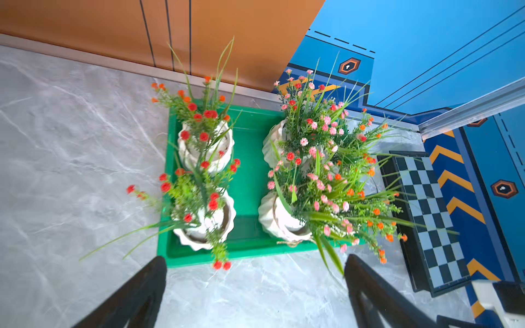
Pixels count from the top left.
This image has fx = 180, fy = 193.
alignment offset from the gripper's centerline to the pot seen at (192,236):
left by 9.0 centimeters, down by 11.5 centimeters
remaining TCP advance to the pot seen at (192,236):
12.3 centimeters
